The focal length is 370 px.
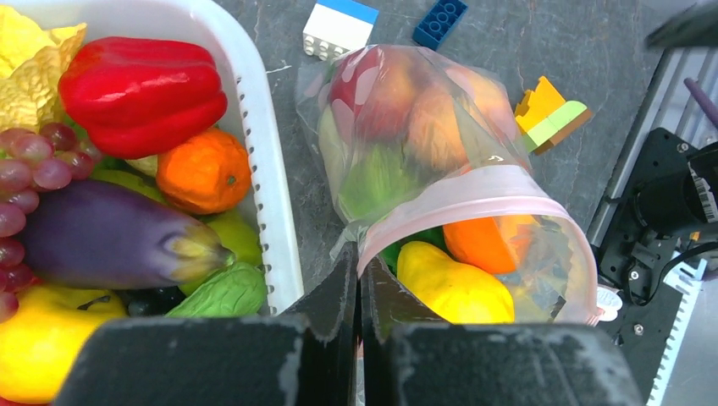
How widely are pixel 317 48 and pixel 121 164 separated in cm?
21.9

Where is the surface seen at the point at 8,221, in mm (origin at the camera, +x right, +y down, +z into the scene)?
(-192, 9, 196)

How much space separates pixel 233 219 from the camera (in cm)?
30.9

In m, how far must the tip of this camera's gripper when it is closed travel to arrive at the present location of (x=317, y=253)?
0.210

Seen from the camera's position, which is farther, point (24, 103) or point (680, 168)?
point (680, 168)

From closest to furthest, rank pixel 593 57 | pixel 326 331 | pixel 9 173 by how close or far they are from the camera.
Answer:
pixel 326 331 < pixel 9 173 < pixel 593 57

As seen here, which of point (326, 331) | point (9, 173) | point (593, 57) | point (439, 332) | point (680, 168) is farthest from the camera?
point (593, 57)

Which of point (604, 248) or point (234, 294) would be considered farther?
point (604, 248)

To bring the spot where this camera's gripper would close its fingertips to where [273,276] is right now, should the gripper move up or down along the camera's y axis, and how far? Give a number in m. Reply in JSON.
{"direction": "down", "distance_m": 0.021}

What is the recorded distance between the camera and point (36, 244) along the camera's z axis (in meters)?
0.217

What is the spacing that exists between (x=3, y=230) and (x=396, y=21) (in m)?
0.394

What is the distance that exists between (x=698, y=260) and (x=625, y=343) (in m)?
0.137

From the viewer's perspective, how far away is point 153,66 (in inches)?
8.82

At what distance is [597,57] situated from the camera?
1.472ft

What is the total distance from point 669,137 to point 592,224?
5.94 inches

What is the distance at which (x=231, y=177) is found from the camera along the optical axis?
0.288 meters

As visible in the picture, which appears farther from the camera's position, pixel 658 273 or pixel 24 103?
pixel 658 273

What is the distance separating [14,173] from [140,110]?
0.235 feet

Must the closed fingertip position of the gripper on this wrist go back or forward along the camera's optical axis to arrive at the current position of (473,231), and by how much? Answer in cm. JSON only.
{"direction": "forward", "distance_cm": 6.8}

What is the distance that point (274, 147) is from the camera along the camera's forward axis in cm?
21.7

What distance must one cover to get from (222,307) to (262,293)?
0.093ft

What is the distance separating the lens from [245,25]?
396 millimetres

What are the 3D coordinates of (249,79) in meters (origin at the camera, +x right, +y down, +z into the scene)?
(-0.071, -0.077, 0.225)

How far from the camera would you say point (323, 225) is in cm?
35.9

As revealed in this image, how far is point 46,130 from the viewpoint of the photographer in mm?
231

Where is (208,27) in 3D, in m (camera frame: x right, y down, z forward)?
(-0.100, -0.113, 0.233)

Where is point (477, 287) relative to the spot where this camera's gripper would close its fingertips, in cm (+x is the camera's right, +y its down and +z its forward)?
(6.7, 2.9, 6.0)
